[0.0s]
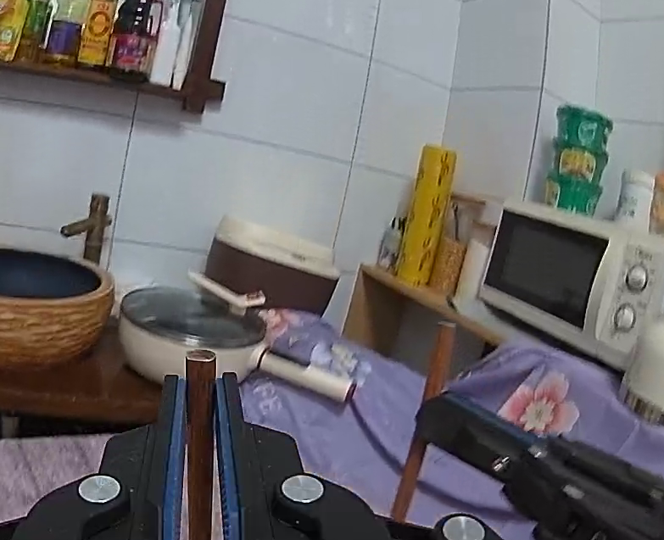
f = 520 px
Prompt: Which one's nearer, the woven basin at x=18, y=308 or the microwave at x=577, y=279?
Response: Measured from the camera, the closer of the woven basin at x=18, y=308 and the microwave at x=577, y=279 is the woven basin.

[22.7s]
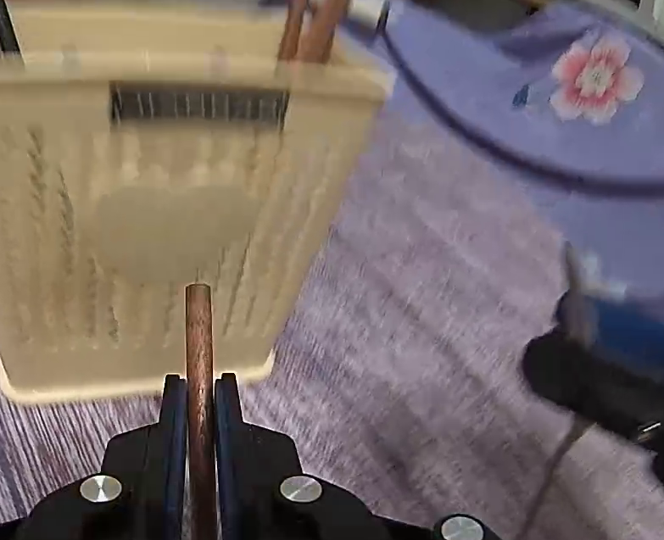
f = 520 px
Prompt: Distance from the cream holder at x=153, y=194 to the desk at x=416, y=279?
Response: From the desk at x=416, y=279 to the cream holder at x=153, y=194 it is 0.239 metres.

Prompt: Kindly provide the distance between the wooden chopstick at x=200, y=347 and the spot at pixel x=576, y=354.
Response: Going straight from the wooden chopstick at x=200, y=347 to the spot at pixel x=576, y=354 covers 0.093 metres.

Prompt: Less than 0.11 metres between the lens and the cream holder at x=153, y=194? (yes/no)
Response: No.

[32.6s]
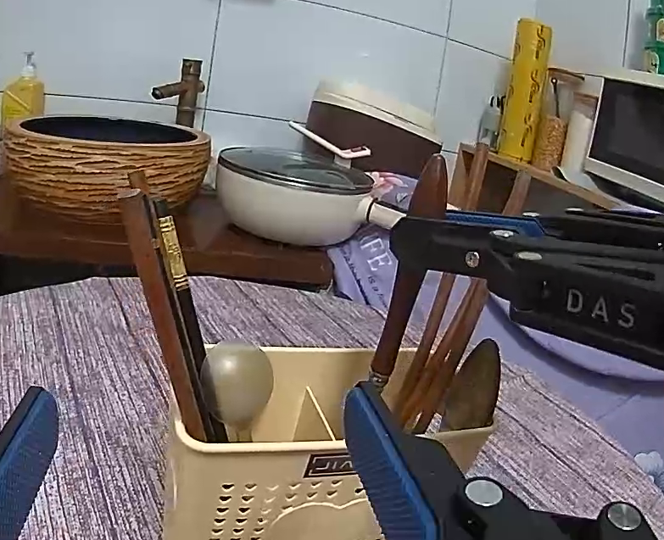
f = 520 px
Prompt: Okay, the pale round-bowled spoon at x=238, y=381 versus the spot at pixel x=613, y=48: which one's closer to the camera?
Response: Between the pale round-bowled spoon at x=238, y=381 and the spot at pixel x=613, y=48, the one more in the foreground is the pale round-bowled spoon at x=238, y=381.

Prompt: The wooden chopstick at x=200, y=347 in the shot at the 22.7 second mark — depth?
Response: From where the picture was taken, the wooden chopstick at x=200, y=347 in the shot at the 22.7 second mark is about 0.119 metres away.

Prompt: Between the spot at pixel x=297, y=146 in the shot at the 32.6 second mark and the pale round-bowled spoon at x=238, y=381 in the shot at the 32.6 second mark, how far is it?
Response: The actual distance between the pale round-bowled spoon at x=238, y=381 in the shot at the 32.6 second mark and the spot at pixel x=297, y=146 in the shot at the 32.6 second mark is close to 1.075 metres.

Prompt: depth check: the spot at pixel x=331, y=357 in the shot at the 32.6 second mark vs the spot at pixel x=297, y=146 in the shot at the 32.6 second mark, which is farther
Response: Comparing the spot at pixel x=331, y=357 in the shot at the 32.6 second mark with the spot at pixel x=297, y=146 in the shot at the 32.6 second mark, the object at greater depth is the spot at pixel x=297, y=146 in the shot at the 32.6 second mark.

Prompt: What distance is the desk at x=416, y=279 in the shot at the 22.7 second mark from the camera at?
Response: The desk at x=416, y=279 in the shot at the 22.7 second mark sits 0.359 metres from the camera.

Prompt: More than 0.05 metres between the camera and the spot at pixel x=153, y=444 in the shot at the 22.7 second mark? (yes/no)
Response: Yes.

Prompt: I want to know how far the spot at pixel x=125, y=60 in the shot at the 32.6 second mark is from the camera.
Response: The depth of the spot at pixel x=125, y=60 in the shot at the 32.6 second mark is 1.048 metres.

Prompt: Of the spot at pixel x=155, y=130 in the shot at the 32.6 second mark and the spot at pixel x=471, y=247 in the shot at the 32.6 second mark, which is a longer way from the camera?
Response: Measured from the camera, the farther of the spot at pixel x=155, y=130 in the shot at the 32.6 second mark and the spot at pixel x=471, y=247 in the shot at the 32.6 second mark is the spot at pixel x=155, y=130 in the shot at the 32.6 second mark.

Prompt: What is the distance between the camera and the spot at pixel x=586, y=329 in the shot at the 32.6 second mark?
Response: The spot at pixel x=586, y=329 in the shot at the 32.6 second mark appears at a camera distance of 0.112 metres.

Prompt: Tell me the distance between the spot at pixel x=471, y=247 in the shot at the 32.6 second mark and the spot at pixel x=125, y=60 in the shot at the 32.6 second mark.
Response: Measured in 3D, the distance from the spot at pixel x=471, y=247 in the shot at the 32.6 second mark to the spot at pixel x=125, y=60 in the shot at the 32.6 second mark is 1.117 metres.

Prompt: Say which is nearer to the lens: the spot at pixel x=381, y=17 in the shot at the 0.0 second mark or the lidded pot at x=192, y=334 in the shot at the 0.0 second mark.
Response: Measured from the camera, the closer of the spot at pixel x=381, y=17 in the shot at the 0.0 second mark and the lidded pot at x=192, y=334 in the shot at the 0.0 second mark is the lidded pot at x=192, y=334 in the shot at the 0.0 second mark.

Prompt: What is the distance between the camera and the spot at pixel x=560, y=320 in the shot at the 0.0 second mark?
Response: The spot at pixel x=560, y=320 in the shot at the 0.0 second mark is at a depth of 1.005 metres.

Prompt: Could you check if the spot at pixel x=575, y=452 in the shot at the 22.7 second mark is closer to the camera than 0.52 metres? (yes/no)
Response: Yes.

